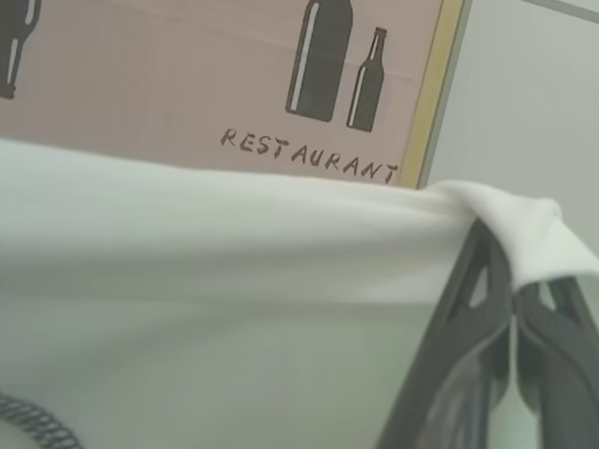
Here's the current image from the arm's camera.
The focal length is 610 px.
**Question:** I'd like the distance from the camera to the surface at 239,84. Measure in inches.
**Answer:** 25

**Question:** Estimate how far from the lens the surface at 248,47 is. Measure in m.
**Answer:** 0.62

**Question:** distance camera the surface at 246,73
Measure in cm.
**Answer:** 62

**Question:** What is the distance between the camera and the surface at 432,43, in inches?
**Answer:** 23

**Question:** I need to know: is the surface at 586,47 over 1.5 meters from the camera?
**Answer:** No

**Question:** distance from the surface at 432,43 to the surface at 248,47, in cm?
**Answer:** 18

